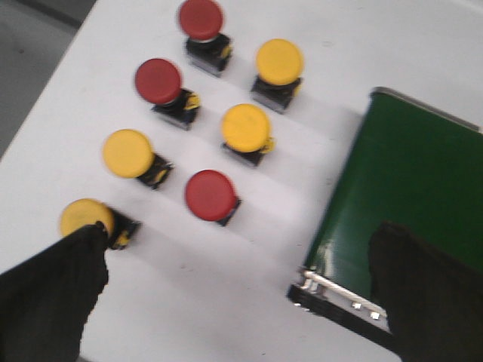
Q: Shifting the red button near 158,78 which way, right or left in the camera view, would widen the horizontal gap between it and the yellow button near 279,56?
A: left
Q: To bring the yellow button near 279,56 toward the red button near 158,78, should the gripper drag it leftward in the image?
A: yes
